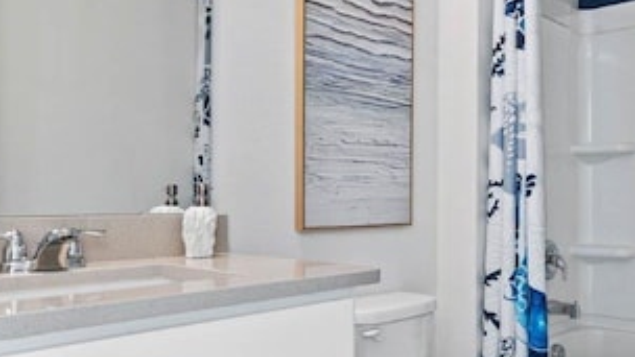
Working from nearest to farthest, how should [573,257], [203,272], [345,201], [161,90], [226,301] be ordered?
[226,301]
[203,272]
[161,90]
[345,201]
[573,257]

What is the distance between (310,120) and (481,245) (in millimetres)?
820

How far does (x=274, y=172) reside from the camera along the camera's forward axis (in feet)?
6.23

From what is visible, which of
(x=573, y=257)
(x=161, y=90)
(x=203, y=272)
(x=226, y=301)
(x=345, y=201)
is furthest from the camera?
(x=573, y=257)

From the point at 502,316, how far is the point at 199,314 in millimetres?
1424

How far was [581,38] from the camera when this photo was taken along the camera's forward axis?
2.87 m

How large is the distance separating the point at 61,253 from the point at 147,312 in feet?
1.84

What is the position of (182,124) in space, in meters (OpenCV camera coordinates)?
(-0.33, -0.13, 1.72)

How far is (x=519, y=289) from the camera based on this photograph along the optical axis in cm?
216

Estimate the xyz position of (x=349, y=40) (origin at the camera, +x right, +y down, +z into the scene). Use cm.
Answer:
(11, -43, 210)

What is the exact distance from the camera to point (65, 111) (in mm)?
1532

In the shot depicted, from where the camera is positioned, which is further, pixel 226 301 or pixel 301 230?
pixel 301 230

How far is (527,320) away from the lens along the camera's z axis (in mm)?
2114

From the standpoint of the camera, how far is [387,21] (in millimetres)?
2242

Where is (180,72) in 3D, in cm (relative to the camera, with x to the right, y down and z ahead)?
(-33, -26, 172)

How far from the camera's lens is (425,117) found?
2.41 meters

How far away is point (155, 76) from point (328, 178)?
1.95 ft

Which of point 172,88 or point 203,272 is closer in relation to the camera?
point 203,272

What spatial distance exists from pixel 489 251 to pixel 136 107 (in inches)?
50.4

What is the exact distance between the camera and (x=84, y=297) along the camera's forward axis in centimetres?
105

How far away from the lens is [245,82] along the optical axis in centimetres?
183

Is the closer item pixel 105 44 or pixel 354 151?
pixel 105 44

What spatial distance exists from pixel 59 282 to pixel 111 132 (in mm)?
402
